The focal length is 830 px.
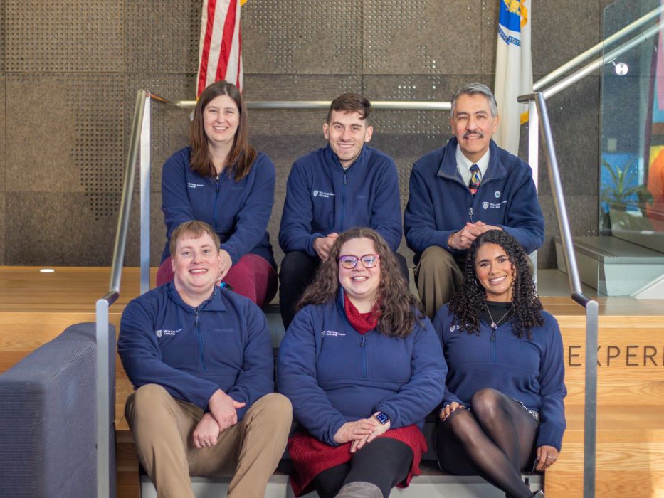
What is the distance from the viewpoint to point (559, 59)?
4.81 meters

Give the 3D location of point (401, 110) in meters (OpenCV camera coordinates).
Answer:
(0.39, -0.78, 4.69)

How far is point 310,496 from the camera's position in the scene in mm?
2614

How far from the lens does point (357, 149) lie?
324 centimetres

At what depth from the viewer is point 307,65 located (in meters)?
4.75

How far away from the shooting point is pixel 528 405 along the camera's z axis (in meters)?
2.64

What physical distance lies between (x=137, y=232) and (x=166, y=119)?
27.0 inches

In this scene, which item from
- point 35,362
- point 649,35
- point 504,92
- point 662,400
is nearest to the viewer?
point 35,362

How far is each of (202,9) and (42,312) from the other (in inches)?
85.7

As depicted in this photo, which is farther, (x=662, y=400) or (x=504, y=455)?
(x=662, y=400)

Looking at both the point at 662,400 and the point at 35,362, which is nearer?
the point at 35,362

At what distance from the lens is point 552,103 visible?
4846 mm

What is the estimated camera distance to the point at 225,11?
447cm

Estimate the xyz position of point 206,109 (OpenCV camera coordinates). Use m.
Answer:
(-0.48, -0.54, 3.22)

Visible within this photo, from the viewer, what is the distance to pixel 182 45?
475cm

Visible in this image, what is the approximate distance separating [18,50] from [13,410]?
3174 mm

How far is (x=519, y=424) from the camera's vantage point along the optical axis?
2543 millimetres

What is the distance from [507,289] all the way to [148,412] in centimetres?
121

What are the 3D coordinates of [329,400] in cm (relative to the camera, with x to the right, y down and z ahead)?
(-1, 47, 258)

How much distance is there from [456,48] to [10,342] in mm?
2885

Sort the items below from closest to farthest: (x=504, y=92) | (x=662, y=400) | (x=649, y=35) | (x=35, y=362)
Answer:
(x=35, y=362), (x=662, y=400), (x=649, y=35), (x=504, y=92)

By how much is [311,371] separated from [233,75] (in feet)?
7.57

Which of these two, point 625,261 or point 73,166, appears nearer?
point 625,261
